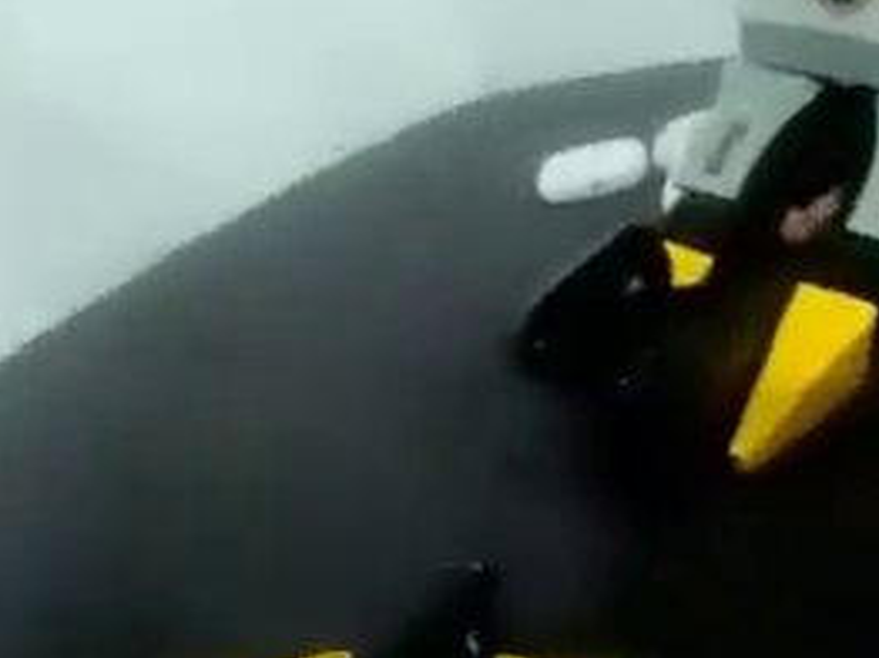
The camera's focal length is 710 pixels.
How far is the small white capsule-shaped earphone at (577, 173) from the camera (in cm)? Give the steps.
True size ≈ 6.2 cm
Edge pixels: (534, 185), (648, 156)
Size in the image = √((648 - 534)² + (185 - 156)²) = 118 px
Distance = focal length · true size / size in the image = 710 · 6.2 / 118 = 37.3 cm
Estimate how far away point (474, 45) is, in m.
0.819
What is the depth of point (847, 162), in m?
0.193
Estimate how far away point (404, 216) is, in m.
0.456
